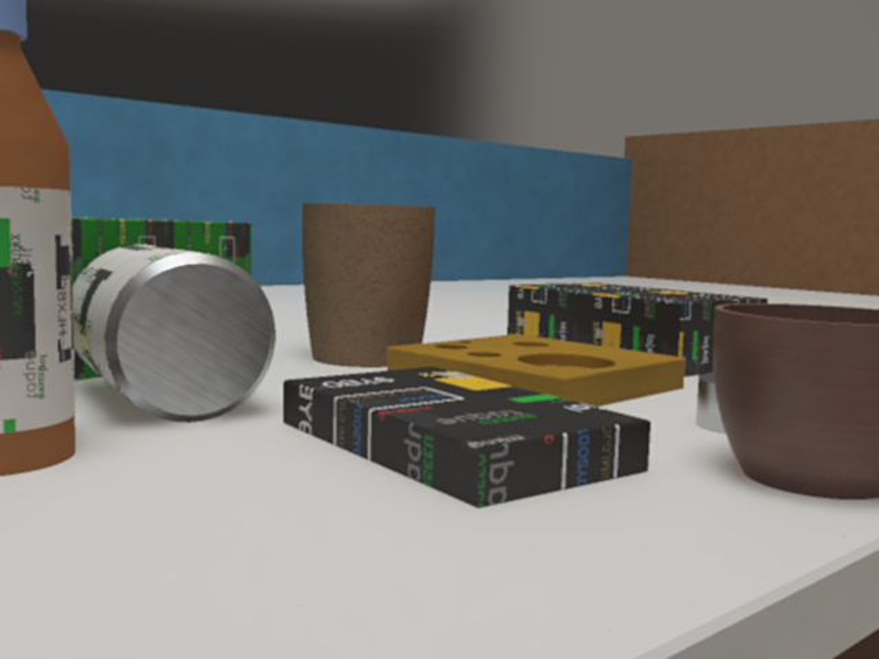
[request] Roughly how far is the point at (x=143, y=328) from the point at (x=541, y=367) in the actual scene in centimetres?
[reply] 20 cm.
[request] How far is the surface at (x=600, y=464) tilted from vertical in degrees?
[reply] 0 degrees.
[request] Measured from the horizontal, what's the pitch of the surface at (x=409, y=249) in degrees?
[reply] 88 degrees.
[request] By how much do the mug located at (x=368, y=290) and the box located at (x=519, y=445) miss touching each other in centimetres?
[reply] 11 cm.
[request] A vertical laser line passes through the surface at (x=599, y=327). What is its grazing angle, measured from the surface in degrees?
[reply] 0 degrees.
